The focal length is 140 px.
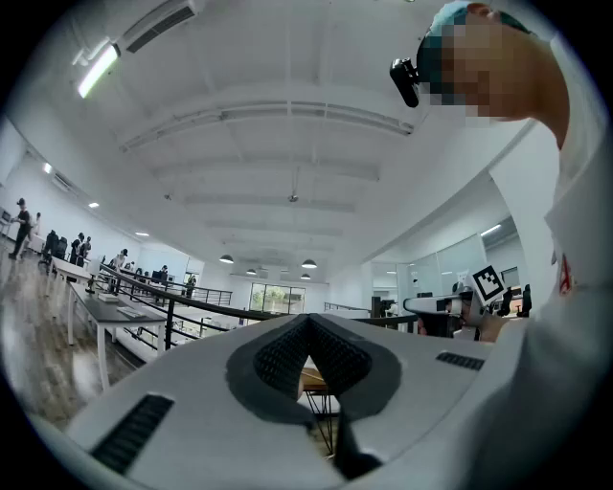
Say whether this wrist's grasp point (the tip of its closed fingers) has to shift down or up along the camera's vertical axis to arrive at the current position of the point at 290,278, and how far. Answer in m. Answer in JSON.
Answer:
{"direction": "down", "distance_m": 1.720}

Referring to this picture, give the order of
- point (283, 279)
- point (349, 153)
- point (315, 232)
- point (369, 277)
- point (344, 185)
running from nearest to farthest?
point (349, 153) < point (344, 185) < point (369, 277) < point (315, 232) < point (283, 279)

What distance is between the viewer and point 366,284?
392.0 cm

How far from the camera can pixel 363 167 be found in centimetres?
262.6

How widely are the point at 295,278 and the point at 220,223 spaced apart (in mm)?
4419

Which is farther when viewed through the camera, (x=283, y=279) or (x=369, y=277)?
(x=283, y=279)

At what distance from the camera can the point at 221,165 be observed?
2.684 metres

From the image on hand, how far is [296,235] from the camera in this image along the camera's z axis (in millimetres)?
5720

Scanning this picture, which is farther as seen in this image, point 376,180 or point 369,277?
point 369,277

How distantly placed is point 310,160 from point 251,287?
22.167ft

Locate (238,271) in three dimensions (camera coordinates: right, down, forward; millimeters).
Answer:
(-3568, 1480, 7415)

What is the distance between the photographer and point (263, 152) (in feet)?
8.195

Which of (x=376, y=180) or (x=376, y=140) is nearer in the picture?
(x=376, y=140)

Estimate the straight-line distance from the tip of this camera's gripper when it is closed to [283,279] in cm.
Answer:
759.7

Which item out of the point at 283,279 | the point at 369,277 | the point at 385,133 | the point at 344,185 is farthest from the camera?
the point at 283,279

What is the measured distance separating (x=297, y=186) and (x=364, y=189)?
1647mm

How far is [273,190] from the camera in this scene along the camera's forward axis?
3.628m

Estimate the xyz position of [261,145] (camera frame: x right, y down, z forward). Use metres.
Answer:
(-0.816, -1.843, 2.349)

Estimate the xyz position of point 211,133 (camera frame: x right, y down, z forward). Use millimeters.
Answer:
(-1700, -2021, 1978)

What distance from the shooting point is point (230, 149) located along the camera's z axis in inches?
93.84

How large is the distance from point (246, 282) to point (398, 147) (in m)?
8.069

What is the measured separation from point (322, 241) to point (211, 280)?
5649mm

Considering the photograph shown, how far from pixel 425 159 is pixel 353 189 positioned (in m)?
2.002

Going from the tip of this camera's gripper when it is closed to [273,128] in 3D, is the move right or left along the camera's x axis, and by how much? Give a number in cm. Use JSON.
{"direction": "left", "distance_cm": 52.9}

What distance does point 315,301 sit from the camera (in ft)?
23.228

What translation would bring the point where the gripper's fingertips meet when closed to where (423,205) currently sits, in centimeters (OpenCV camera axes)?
(148.6, -54.3, 137.6)

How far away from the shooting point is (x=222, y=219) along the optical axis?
5100 mm
